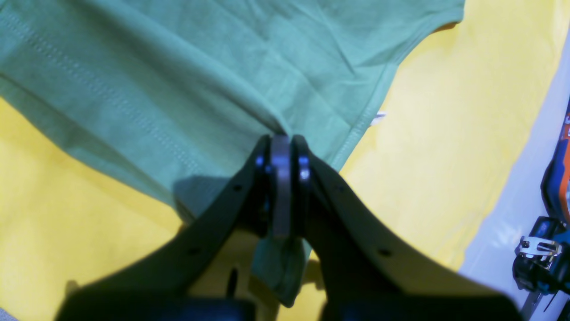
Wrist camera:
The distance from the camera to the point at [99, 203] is 12.0 centimetres.
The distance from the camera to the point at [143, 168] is 11.1 centimetres.
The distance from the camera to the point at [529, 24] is 23.7 centimetres.
